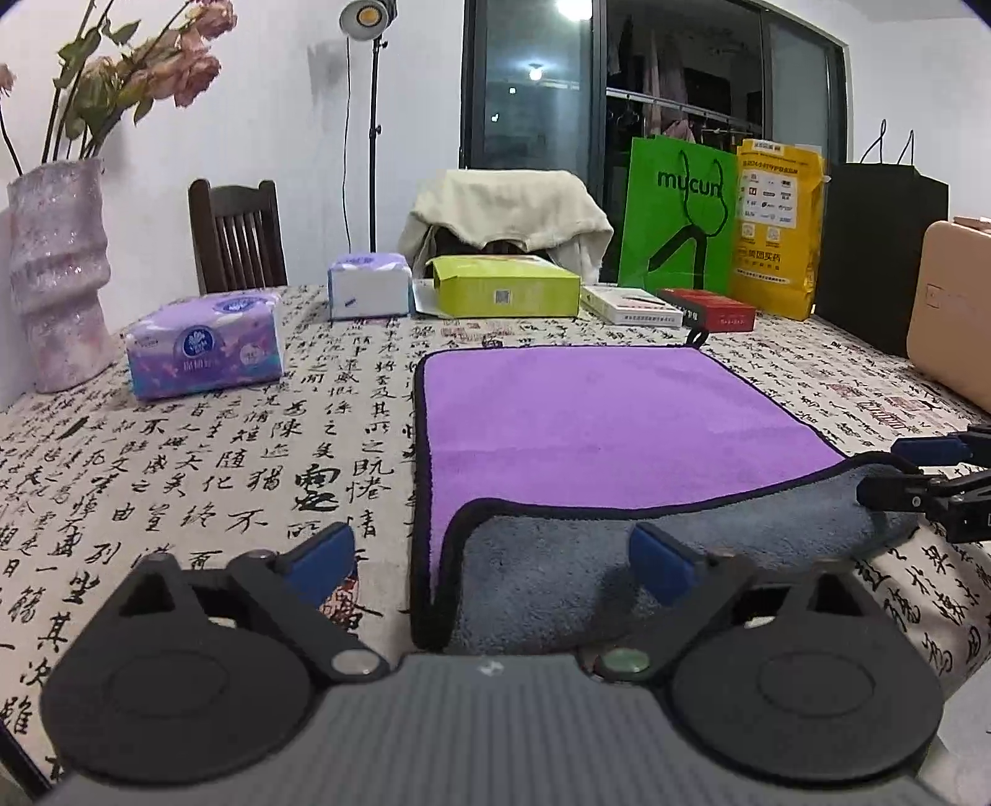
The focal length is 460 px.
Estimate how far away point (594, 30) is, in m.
1.606
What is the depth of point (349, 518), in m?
0.208
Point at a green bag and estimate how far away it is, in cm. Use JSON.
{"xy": [682, 186], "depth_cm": 60.8}
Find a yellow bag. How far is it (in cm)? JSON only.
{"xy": [779, 208], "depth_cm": 61.7}
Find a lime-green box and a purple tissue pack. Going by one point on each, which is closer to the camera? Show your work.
Lime-green box: pixel (476, 286), depth ≈ 52.0 cm
Purple tissue pack: pixel (208, 342), depth ≈ 31.0 cm
Compare the depths: 31.0 < 52.0
Closer to the camera: purple tissue pack
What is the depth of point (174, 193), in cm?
64.9
